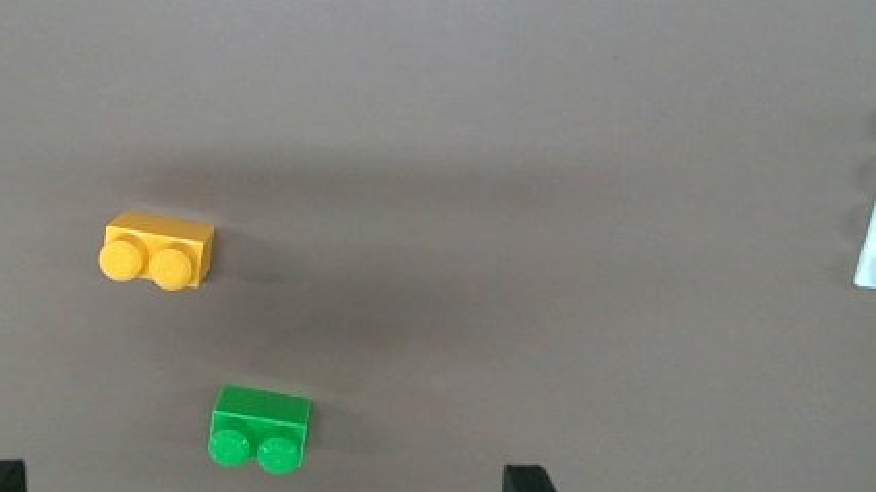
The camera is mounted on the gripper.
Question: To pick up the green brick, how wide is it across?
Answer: 6.2 centimetres

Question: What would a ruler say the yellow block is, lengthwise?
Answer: 6.4 centimetres

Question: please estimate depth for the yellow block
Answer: 49.6 centimetres

